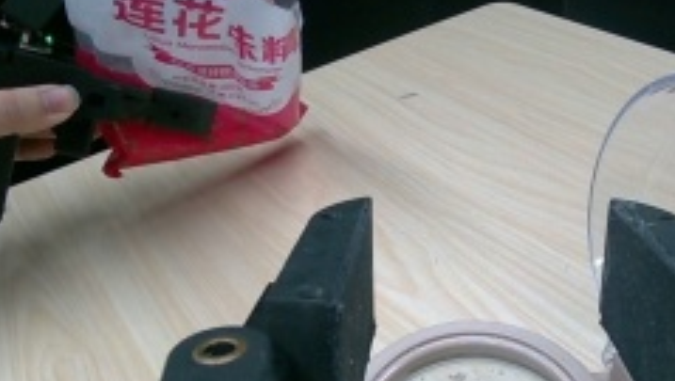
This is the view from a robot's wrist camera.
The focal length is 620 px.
### Find the depth of the point at <391, 269>. Give it in centimeters.
35.5 cm.

### Can you tell how far the point at <196, 71> is from the camera? Give it in centimeters.
37.1 cm.

### Find how much deeper the point at <425, 86> is than the point at <249, 249> in this image. Give it in centimeters.
14.2 cm.

### Which is the closer of the two, the point at <458, 80> or the point at <546, 139>?
The point at <546, 139>.

### How much distance separates the camera from the point at <337, 128>? Give it in centimeters.
49.9 cm.

